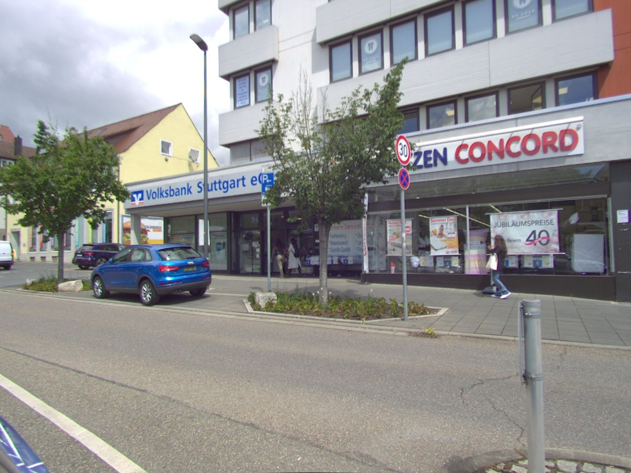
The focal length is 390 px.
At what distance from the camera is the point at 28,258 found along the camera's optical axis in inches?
1350

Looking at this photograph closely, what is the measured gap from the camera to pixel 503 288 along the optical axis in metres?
10.1

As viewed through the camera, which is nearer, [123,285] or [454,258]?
[123,285]

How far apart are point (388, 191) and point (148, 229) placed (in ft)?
73.1

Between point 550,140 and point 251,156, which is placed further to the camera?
point 251,156

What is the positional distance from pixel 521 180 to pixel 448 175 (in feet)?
7.91

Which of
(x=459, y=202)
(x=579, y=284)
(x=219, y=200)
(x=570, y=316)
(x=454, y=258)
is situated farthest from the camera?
(x=219, y=200)

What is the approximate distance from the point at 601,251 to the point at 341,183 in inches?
291

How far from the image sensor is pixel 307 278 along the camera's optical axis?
16.5 metres

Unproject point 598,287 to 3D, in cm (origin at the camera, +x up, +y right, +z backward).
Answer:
(-125, 713, -993)

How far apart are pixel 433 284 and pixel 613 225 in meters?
4.97

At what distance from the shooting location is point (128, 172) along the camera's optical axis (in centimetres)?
2877

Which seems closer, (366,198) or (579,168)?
(366,198)

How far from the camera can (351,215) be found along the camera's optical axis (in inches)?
335

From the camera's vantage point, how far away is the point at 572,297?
33.6 feet

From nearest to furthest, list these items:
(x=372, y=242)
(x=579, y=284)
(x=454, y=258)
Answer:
(x=579, y=284), (x=454, y=258), (x=372, y=242)

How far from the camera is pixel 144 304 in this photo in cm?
1031

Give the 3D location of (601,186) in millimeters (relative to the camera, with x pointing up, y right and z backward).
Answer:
(1247, 7285, -10019)

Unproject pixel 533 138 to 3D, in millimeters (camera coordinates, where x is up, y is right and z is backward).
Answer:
(2576, 5893, -10611)

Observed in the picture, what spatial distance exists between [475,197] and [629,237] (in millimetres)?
3729

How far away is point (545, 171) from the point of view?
35.7 feet

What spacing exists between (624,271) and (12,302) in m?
16.9

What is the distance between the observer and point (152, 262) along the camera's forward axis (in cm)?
1043
